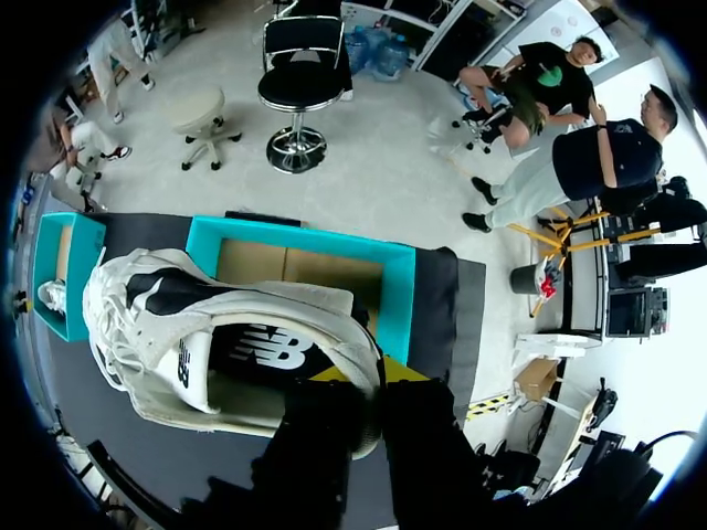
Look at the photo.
Input: Find how much deeper the point at <554, 385> is than the point at <271, 254> in this image.
Output: 1.335 m
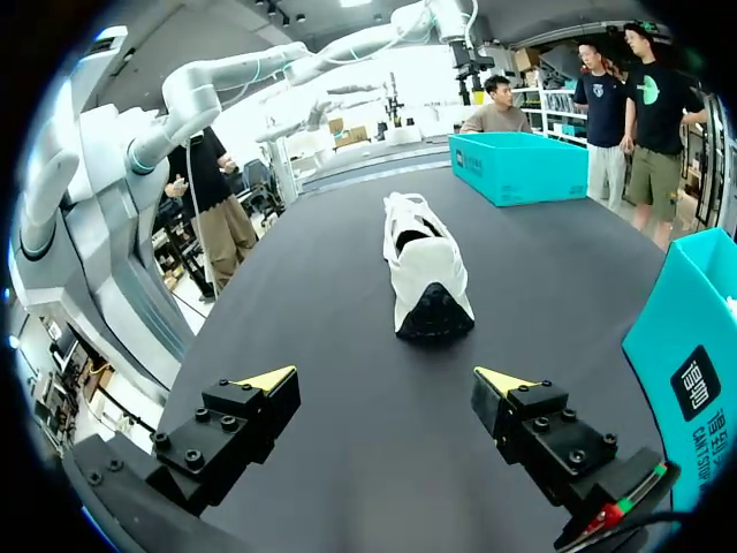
Input: Find how much deeper the point at <323, 363> is than the white shoe at <423, 271> in this image.
Output: 0.051 m
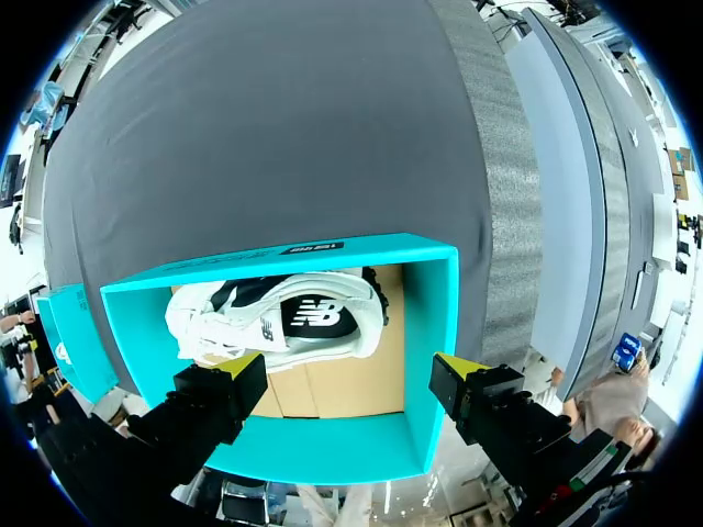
Input: Find how much deeper the point at <230, 127> is than the point at <241, 362> in this image.
Output: 0.158 m
